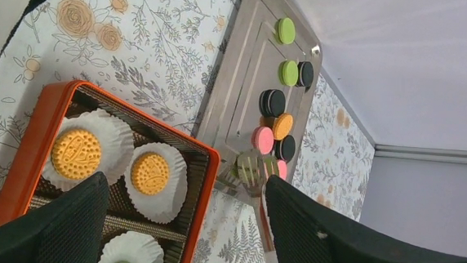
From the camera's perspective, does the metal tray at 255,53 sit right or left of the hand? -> Right
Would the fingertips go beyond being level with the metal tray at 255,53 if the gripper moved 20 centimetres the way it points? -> No
